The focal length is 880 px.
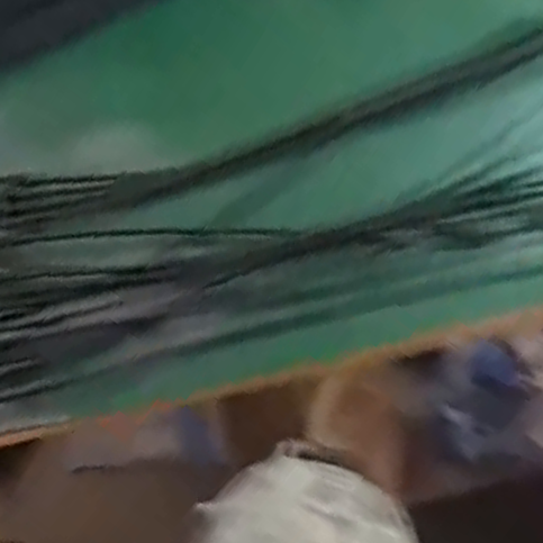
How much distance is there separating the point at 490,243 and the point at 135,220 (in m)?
0.208

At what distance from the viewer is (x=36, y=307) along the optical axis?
1.652ft

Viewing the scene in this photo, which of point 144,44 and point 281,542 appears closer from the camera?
point 281,542

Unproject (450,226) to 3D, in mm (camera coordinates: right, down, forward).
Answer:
(105, -25, 527)

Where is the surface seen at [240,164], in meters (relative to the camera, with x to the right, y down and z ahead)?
(-0.020, -0.065, 0.551)

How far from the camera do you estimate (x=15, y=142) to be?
1.836 feet

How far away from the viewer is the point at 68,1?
2.073 feet

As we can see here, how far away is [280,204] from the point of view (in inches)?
21.14

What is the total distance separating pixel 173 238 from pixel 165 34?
0.177m

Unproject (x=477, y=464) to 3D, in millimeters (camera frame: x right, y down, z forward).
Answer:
(197, 186, 835)

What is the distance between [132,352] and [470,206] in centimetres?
21.7

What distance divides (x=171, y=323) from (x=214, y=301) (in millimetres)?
27

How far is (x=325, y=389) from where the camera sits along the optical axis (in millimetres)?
856

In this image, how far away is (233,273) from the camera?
512 mm

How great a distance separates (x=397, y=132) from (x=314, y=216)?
0.078 m

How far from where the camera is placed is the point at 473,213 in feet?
1.738

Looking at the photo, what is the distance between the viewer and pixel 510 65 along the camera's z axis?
572 mm

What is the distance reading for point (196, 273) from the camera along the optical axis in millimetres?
511

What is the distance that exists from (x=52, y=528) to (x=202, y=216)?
1.752 ft
